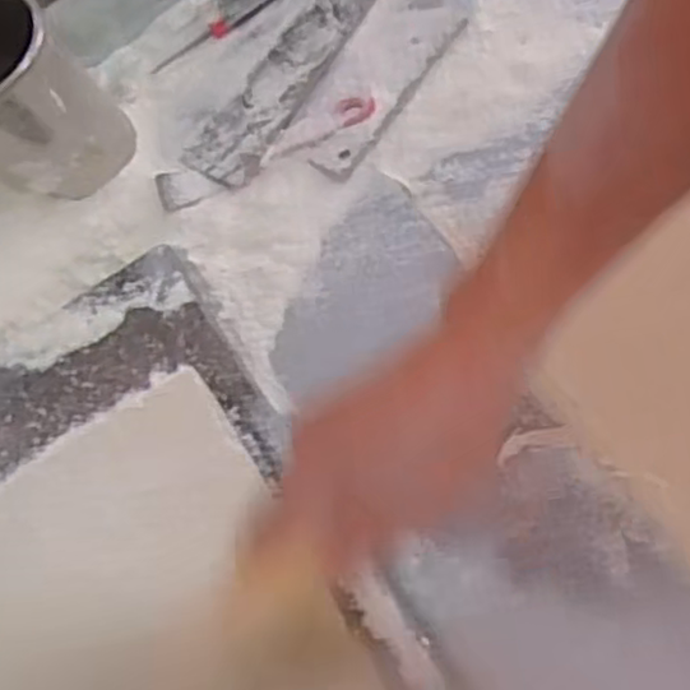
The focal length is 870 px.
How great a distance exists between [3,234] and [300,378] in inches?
9.25

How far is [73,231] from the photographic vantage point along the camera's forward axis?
0.629 m

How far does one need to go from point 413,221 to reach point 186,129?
0.623ft

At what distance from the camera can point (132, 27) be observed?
0.676 metres

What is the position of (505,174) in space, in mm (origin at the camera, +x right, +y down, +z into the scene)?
(114, -123, 596)

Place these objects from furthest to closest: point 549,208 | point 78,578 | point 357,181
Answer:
point 357,181 → point 78,578 → point 549,208

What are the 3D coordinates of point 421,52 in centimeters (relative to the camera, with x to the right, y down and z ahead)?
(5.7, -22.1, 62.3)

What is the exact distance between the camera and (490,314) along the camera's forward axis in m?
0.375

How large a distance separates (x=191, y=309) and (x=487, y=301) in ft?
0.801

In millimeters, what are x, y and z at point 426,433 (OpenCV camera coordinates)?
(38, 36, 397)

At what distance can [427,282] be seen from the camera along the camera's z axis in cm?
58.9

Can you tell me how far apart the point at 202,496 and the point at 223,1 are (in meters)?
0.377

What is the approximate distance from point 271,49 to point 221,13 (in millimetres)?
49

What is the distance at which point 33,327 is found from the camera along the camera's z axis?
57.9 cm

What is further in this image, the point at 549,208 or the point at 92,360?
the point at 92,360

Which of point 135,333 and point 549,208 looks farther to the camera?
point 135,333

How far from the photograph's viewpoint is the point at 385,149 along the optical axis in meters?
0.606

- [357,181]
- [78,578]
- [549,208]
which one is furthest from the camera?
[357,181]

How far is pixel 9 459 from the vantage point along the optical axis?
56.1 centimetres

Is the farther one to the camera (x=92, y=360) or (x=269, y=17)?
(x=269, y=17)

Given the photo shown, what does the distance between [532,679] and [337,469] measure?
19.4 cm

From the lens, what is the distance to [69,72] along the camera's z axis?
0.580 meters

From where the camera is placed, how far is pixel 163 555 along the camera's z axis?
529mm
